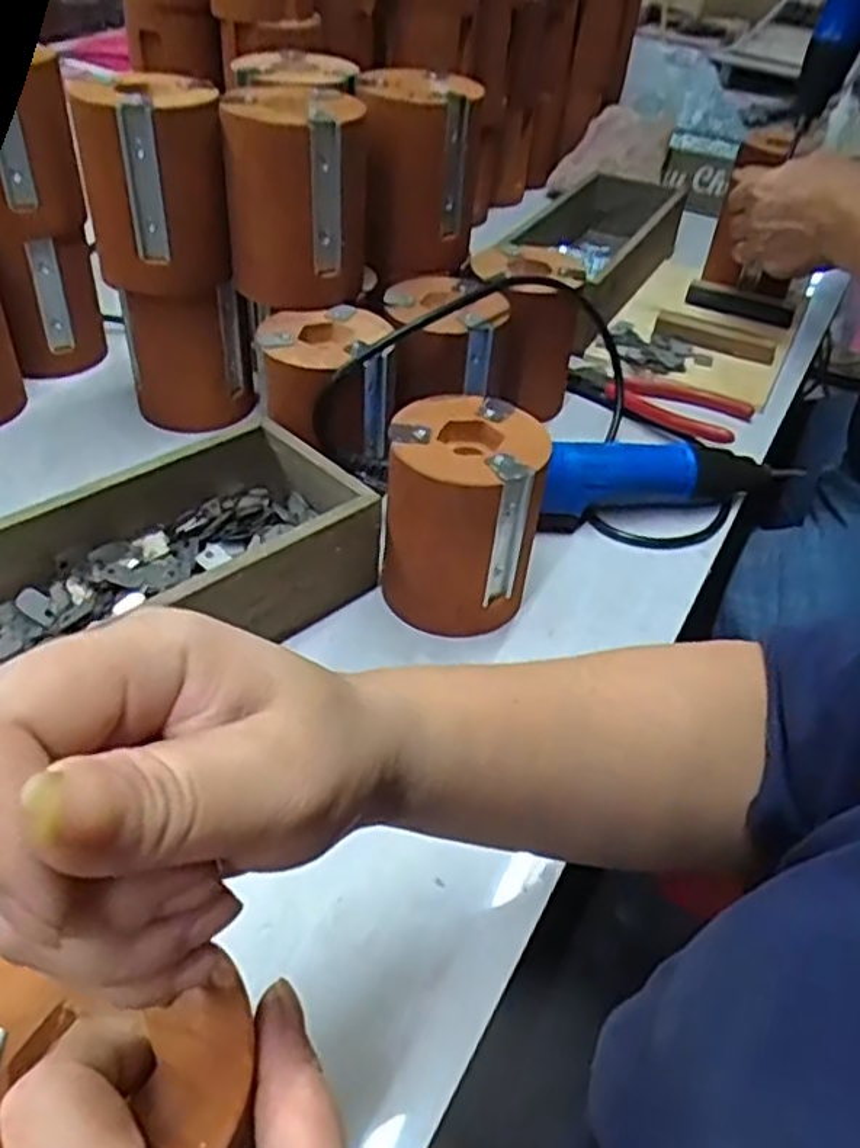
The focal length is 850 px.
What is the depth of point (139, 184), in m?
0.452
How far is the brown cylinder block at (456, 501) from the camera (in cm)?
44.1
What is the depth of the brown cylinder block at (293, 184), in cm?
49.1
